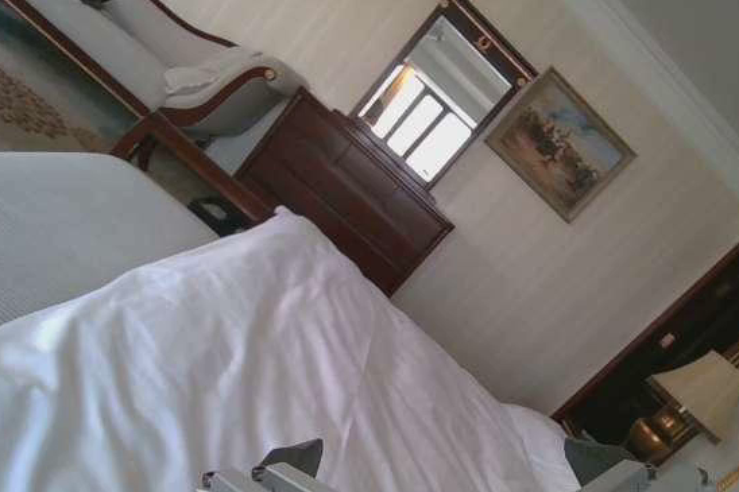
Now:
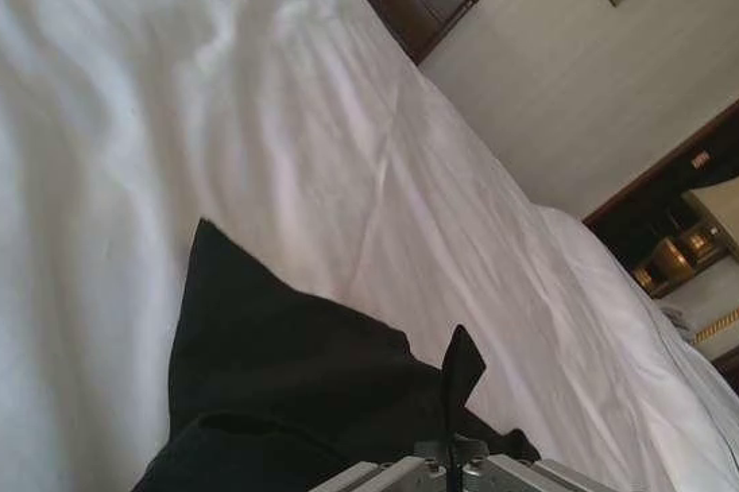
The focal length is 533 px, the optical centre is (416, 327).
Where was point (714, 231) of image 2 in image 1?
[681, 411]
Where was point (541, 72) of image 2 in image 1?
[514, 276]
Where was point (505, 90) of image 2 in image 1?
[484, 292]
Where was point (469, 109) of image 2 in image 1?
[454, 309]
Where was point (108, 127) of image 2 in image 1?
[166, 462]
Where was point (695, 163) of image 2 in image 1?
[662, 344]
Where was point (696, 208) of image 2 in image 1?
[659, 391]
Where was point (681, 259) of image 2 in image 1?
[656, 439]
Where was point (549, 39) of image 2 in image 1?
[517, 250]
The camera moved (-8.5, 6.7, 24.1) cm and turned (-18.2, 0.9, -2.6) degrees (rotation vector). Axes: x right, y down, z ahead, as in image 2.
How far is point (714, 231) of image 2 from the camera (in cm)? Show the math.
Same point in image 1: (681, 411)
Lens distortion: small
With the camera's turn undone = (681, 411) rotated by (18.2, -0.9, 2.6) degrees = (670, 252)
Parallax in x = 670 - 714 = -44 px
Pixels from centre = 670 - 416 = 254 px
Depth = (focal length * move right - pixels from centre * move ahead) / parallax = (533 * (-8.5) - 254 * 24.1) / (-44) = (-4530.5 - 6121.4) / (-44) = -10651.9 / (-44) = 242.1 cm
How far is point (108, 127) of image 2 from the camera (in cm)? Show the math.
Same point in image 1: (166, 462)
Lens distortion: small
With the camera's turn undone = (166, 462) rotated by (18.2, -0.9, 2.6) degrees = (160, 279)
Parallax in y = 279 - 127 = 152 px
Pixels from centre = 279 - 327 = -48 px
Depth = (focal length * move down - pixels from centre * move ahead) / parallax = (533 * 6.7 - (-48) * 24.1) / 152 = (3571.1 - (-1156.8)) / 152 = 4727.9 / 152 = 31.1 cm
